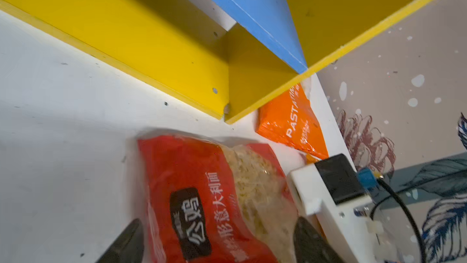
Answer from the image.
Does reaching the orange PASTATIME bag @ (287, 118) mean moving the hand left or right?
right
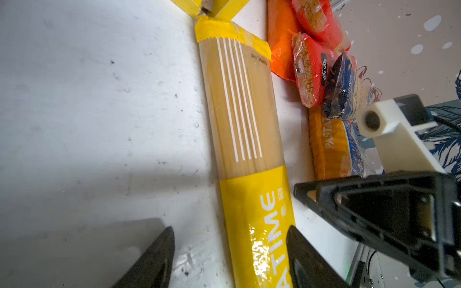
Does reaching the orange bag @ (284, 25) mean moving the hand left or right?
right
